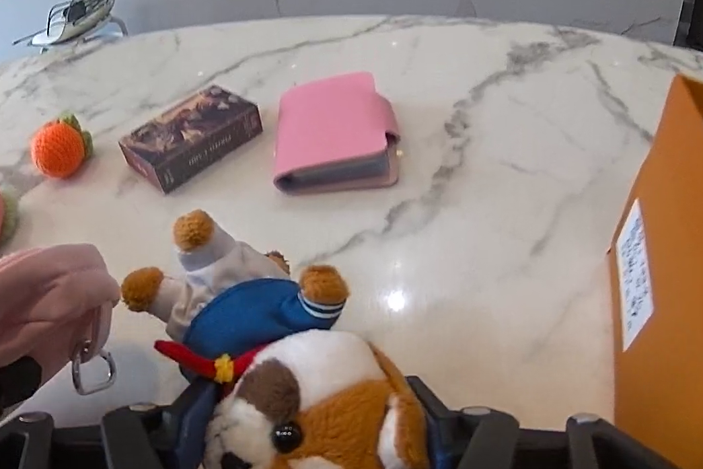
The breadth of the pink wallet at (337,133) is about 7.7cm.
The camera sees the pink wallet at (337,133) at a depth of 30.5cm.
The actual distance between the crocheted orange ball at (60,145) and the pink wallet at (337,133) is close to 20.2cm.
